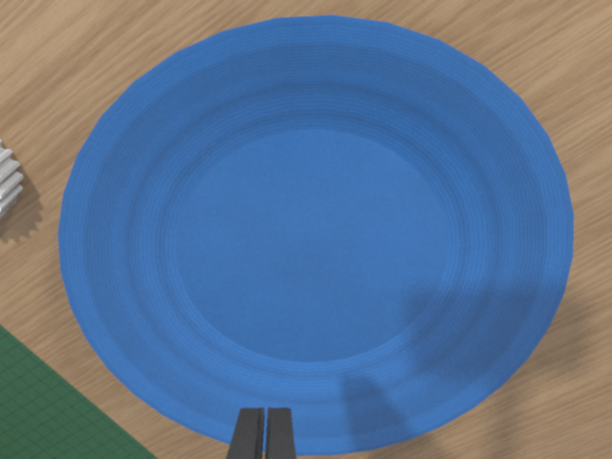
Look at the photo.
I need to know which of the plate at <316, 232> and pixel <216, 92> is farther from the camera.
The plate at <316, 232>
In terms of depth, which comes first from the camera: pixel <541, 342> or pixel <185, 60>?
Pixel <185, 60>
Work out how far pixel <49, 291> is from the plate at <316, 232>. Give it in cm.
13.7 cm
Estimate the distance between the camera and pixel <513, 299>. Give it in cm.
25.9 cm
Estimate the distance between the camera and pixel <150, 283>. Give it in cm.
26.0 cm
